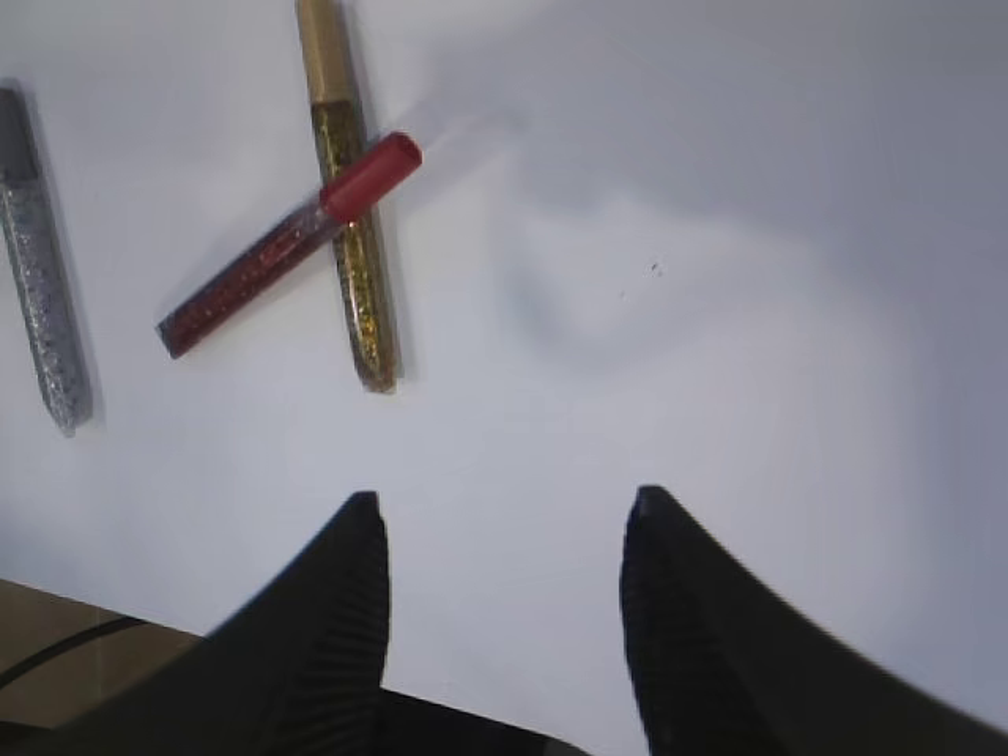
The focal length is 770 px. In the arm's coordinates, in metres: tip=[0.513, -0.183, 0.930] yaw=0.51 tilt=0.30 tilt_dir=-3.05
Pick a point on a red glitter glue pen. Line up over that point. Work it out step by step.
Red glitter glue pen: at (394, 158)
Where the gripper would land: (609, 303)
Gap right in the image: about -0.060 m
Gap up in the image: about 0.046 m
Image right, in the arm's axes = (cos(yaw), sin(yaw)) = (cos(0.51), sin(0.51)) = (0.873, 0.488)
Image up, in the arm's axes = (-sin(yaw), cos(yaw)) = (-0.488, 0.873)
Move = gap right * image right + gap up * image up = -0.060 * (0.873, 0.488) + 0.046 * (-0.488, 0.873) = (-0.075, 0.011) m
Goal = tip + move = (0.513, -0.183) + (-0.075, 0.011) = (0.438, -0.172) m
Length of the move = sqrt((-0.075)^2 + 0.011^2) = 0.076 m
Already lined up (within 0.02 m)? 0.076 >= 0.02, so no
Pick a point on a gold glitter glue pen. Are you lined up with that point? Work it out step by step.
Gold glitter glue pen: at (337, 122)
Where the gripper would land: (609, 303)
Gap right in the image: about -0.087 m
Gap up in the image: about 0.056 m
Image right, in the arm's axes = (cos(yaw), sin(yaw)) = (cos(0.51), sin(0.51)) = (0.873, 0.488)
Image up, in the arm's axes = (-sin(yaw), cos(yaw)) = (-0.488, 0.873)
Move = gap right * image right + gap up * image up = -0.087 * (0.873, 0.488) + 0.056 * (-0.488, 0.873) = (-0.103, 0.006) m
Goal = tip + move = (0.513, -0.183) + (-0.103, 0.006) = (0.410, -0.177) m
Length of the move = sqrt((-0.103)^2 + 0.006^2) = 0.103 m
Lined up (within 0.02 m)? 0.103 >= 0.02, so no
